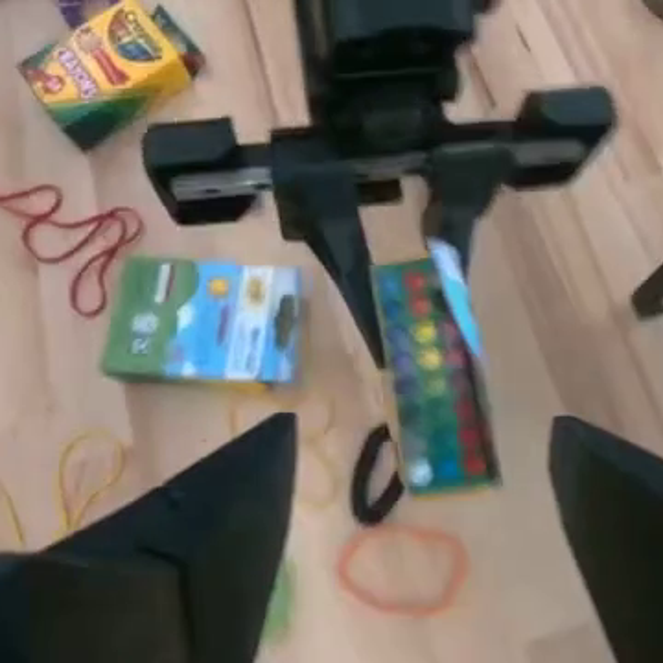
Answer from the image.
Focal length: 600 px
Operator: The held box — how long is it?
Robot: 8.4 cm
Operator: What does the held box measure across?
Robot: 2.9 cm
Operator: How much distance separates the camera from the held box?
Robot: 21.3 cm
